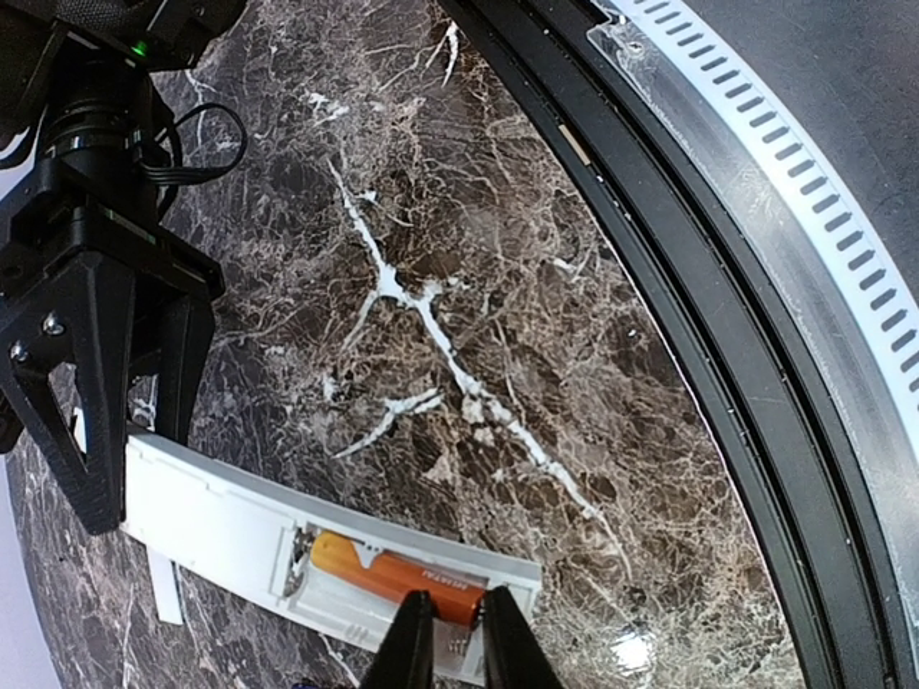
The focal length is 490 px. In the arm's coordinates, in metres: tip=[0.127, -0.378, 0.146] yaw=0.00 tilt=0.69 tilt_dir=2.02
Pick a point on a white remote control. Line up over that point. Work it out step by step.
White remote control: pixel (216, 524)
Where the gripper would land: (459, 607)
Offset right in the image ≈ -0.064 m
Offset up in the image ≈ 0.013 m
Image right, in the arm's axes = (cos(yaw), sin(yaw)) = (cos(0.00), sin(0.00)) = (1.000, 0.000)
Image up, in the arm's axes = (-sin(yaw), cos(yaw)) = (0.000, 1.000)
Move = offset right × image right + offset up × image up = -0.064 × (1.000, 0.000) + 0.013 × (0.000, 1.000) = (-0.064, 0.013) m
Target = tip + move = (0.127, -0.378) + (-0.064, 0.013) = (0.063, -0.365) m
Distance to move = √((-0.064)² + 0.013²) = 0.065 m
Lined up before moving (within 0.02 m)? 0.065 ≥ 0.02, so no
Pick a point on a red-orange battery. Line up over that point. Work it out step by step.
Red-orange battery: pixel (381, 567)
Where the gripper would land: (459, 607)
Offset right in the image ≈ -0.019 m
Offset up in the image ≈ 0.007 m
Image right, in the arm's axes = (cos(yaw), sin(yaw)) = (cos(0.00), sin(0.00)) = (1.000, 0.000)
Image up, in the arm's axes = (-sin(yaw), cos(yaw)) = (0.000, 1.000)
Move = offset right × image right + offset up × image up = -0.019 × (1.000, 0.000) + 0.007 × (0.000, 1.000) = (-0.019, 0.007) m
Target = tip + move = (0.127, -0.378) + (-0.019, 0.007) = (0.108, -0.371) m
Distance to move = √((-0.019)² + 0.007²) = 0.02025 m
Lined up before moving (within 0.02 m)? 0.02025 ≥ 0.02, so no
